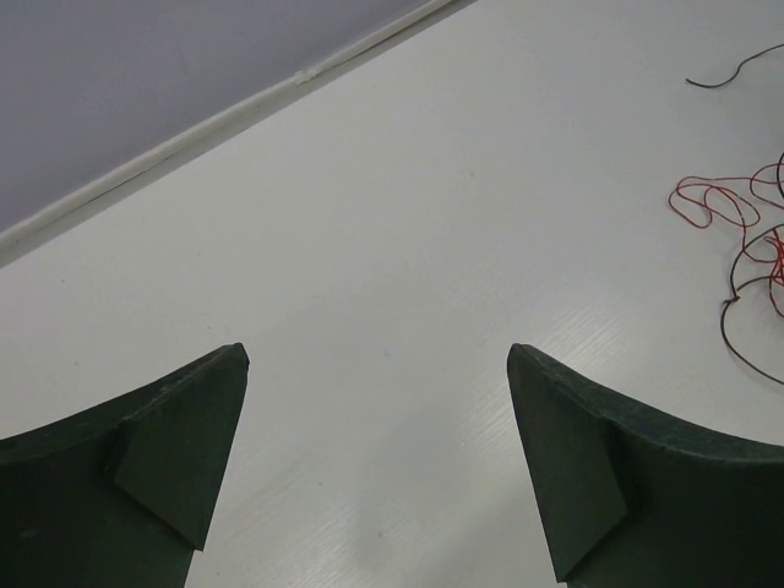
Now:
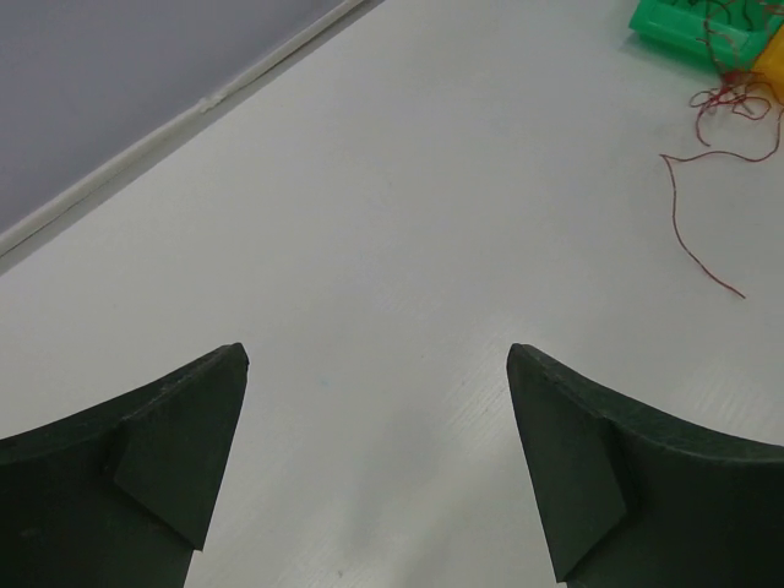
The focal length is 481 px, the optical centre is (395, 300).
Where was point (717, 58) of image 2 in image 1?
out of view
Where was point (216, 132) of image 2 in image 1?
[309, 104]
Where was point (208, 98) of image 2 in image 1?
[305, 71]
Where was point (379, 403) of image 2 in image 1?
[436, 380]
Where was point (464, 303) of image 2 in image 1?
[531, 297]
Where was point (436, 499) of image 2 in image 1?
[481, 479]
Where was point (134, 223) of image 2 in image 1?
[224, 179]
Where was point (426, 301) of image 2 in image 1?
[494, 290]
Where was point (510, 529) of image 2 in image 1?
hidden
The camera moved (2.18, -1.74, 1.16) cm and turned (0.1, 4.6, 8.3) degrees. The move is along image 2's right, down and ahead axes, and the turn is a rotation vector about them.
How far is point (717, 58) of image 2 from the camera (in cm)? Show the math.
Same point in image 1: out of view, so can't triangulate
Depth by eye ≈ 45.4 cm
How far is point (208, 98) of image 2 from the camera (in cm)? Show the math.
Same point in image 1: (305, 71)
Lens distortion: small
With the camera's turn undone = (305, 71) rotated by (-0.1, -4.6, -8.3) degrees = (232, 86)
Shift in x = 232 − 208 = 24 px
Pixels from centre = 232 − 395 = -163 px
Depth = (focal length × move right − pixels from centre × move ahead) / shift = (481 × 2.18 − (-163) × 1.16) / 24 = (1048.58 − (-189.08)) / 24 = 1237.66 / 24 = 51.6 cm
